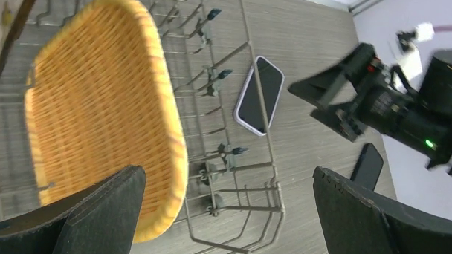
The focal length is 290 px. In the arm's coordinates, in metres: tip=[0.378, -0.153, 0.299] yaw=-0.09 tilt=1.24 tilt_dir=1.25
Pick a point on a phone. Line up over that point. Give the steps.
Phone: pixel (247, 114)
Going straight down, the gripper lands at: (182, 183)
Error right in the picture ≈ 0.217 m
Error up in the picture ≈ 0.162 m
Picture right, in the arm's axes = (cos(yaw), sin(yaw)) = (cos(-0.09), sin(-0.09)) = (0.996, -0.090)
Picture up, in the arm's axes = (-sin(yaw), cos(yaw)) = (0.090, 0.996)
Move = error right · picture right + error up · picture up = 0.217 · (0.996, -0.090) + 0.162 · (0.090, 0.996) = (0.231, 0.142) m
New position = tip + move = (0.378, -0.153) + (0.231, 0.142) = (0.609, -0.011) m
Distance to move = √(0.231² + 0.142²) = 0.271 m
Lined up to begin with (within 0.02 m)? 0.271 ≥ 0.02, so no
